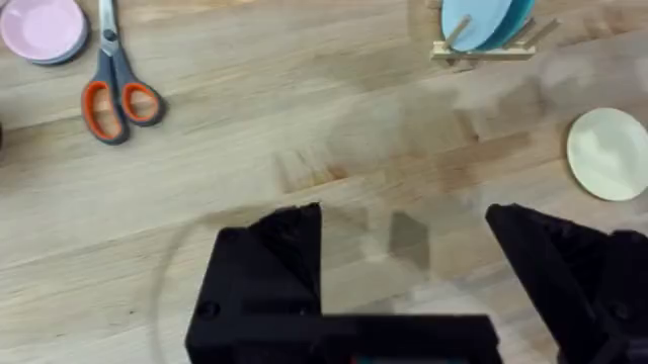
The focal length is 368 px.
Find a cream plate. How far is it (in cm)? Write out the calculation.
Location: (610, 155)
Endpoints: (606, 107), (606, 199)
Apparent size = 199 - 107 = 92 px
True size ≈ 11.4 cm
Depth = focal length · true size / apparent size = 368 · 11.4 / 92 = 45.6 cm
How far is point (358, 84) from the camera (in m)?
0.430
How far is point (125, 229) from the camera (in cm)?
37.8
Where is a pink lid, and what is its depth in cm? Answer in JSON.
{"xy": [44, 29], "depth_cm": 38.7}
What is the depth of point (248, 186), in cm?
39.8
